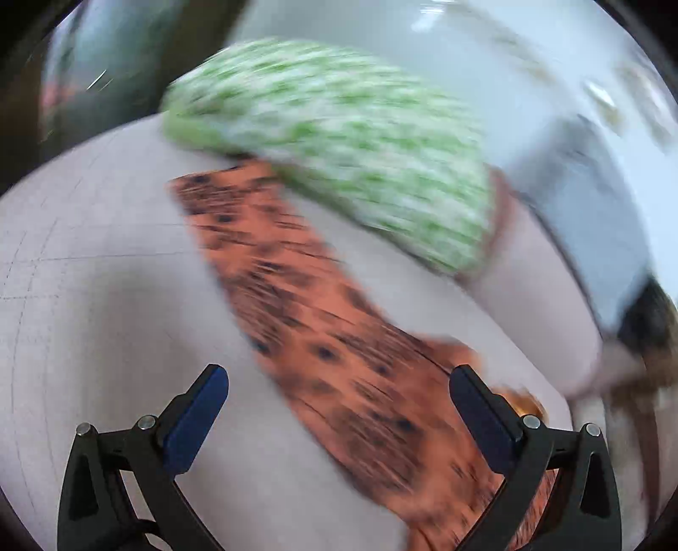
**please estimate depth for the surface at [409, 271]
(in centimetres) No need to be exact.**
34 centimetres

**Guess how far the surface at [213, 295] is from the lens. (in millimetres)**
172 millimetres

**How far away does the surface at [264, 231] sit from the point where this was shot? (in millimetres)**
228 millimetres

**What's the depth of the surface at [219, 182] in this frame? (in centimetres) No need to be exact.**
23 centimetres

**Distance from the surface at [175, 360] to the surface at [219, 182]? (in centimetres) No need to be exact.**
18 centimetres

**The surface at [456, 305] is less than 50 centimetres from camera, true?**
Yes

